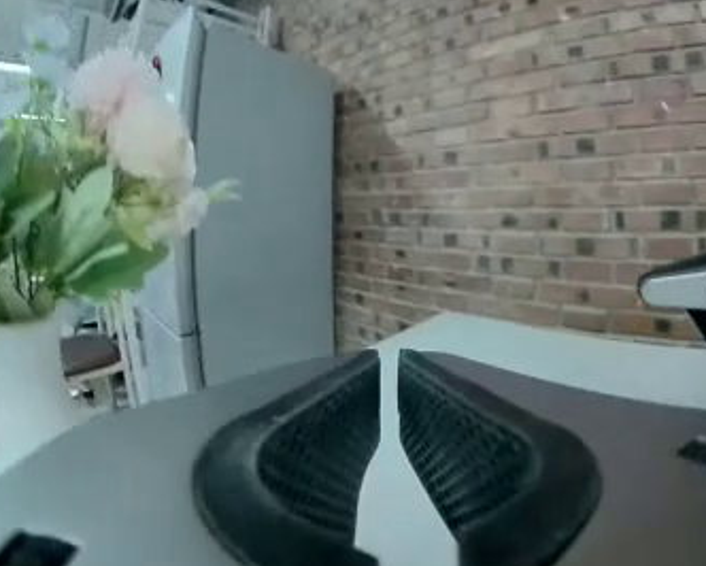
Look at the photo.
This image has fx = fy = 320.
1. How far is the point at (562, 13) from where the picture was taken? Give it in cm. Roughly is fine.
51 centimetres
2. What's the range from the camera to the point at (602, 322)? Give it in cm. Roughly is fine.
66 centimetres
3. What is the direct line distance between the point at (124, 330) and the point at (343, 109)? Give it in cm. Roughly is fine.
126 centimetres
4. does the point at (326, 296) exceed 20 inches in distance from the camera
yes
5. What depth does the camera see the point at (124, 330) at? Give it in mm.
1237 millimetres
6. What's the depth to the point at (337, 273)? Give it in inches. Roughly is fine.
50 inches
